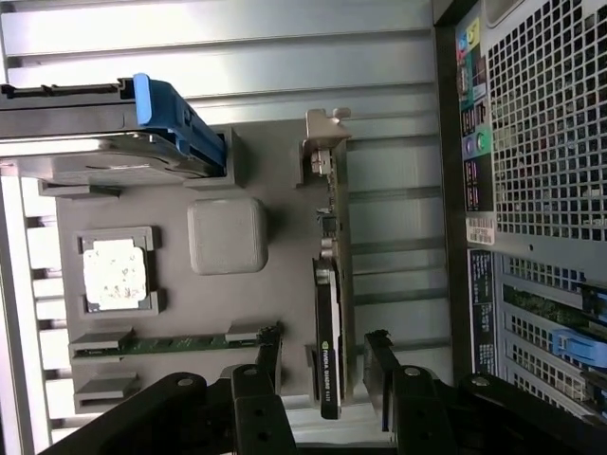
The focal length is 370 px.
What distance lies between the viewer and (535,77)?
18.5 centimetres

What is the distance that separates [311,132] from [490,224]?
0.478 feet

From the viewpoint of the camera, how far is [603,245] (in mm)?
152

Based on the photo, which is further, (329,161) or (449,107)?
(449,107)

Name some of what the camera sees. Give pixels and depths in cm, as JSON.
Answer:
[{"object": "gpu", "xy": [328, 318], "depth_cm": 20.9}, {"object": "computer case", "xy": [540, 122], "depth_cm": 18.5}]

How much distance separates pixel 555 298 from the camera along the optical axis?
0.197 meters

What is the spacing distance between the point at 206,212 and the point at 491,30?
0.664ft

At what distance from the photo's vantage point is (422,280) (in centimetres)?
28.9

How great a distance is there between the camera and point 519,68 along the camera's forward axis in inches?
7.95

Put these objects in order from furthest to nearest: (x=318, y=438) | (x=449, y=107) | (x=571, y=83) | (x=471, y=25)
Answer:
(x=318, y=438) > (x=449, y=107) > (x=471, y=25) > (x=571, y=83)

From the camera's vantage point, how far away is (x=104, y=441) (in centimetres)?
7.5

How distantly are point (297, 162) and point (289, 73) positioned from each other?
0.084m

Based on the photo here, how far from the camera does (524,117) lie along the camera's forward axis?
0.196 meters

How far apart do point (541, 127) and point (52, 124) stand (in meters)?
0.214

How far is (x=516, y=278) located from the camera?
24.8cm

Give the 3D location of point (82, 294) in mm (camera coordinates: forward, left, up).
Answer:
(268, 160, -45)

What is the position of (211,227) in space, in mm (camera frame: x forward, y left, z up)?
(140, 34, 2)

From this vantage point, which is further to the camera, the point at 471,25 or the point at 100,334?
the point at 100,334
